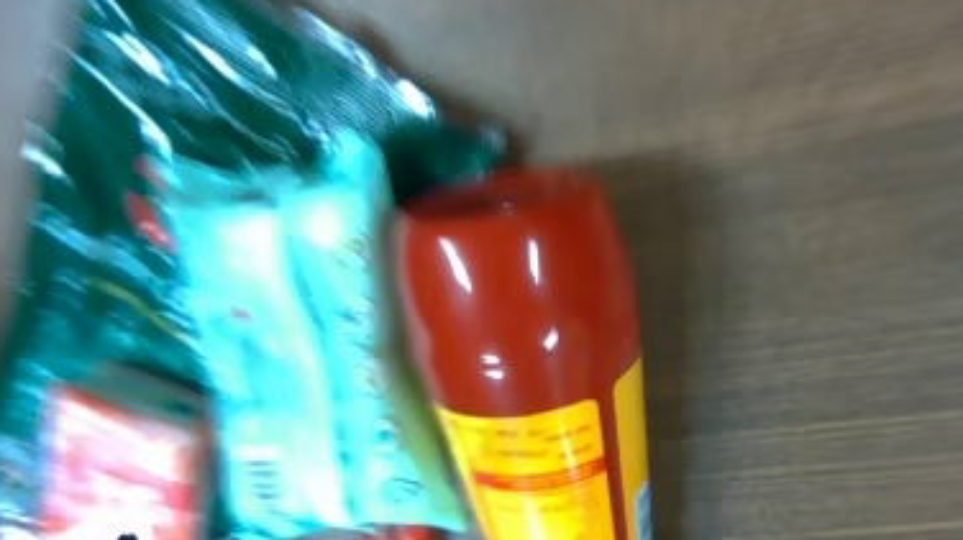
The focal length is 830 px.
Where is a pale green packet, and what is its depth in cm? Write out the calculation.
Pixel: (329, 431)
Endpoints: (276, 167), (349, 526)
Size in the image = √((349 - 276)² + (526 - 167)²) = 366 px
True size ≈ 10.9 cm
Depth = focal length × true size / size in the image = 830 × 10.9 / 366 = 24.7 cm
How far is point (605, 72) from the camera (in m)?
0.233
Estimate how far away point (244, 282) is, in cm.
23.8
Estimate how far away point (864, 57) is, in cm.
21.5
